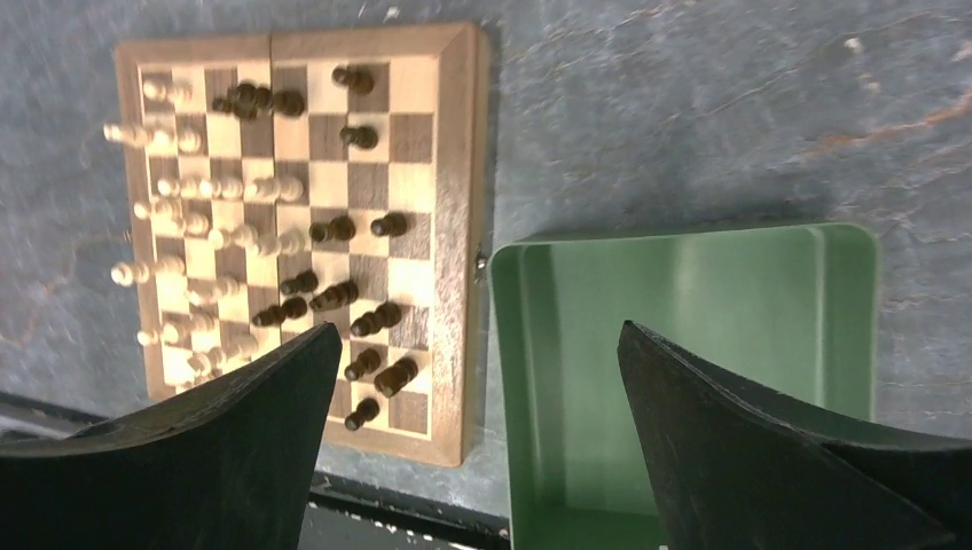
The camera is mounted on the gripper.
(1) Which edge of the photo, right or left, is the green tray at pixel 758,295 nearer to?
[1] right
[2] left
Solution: [1] right
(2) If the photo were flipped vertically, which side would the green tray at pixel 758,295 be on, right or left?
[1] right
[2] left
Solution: [1] right
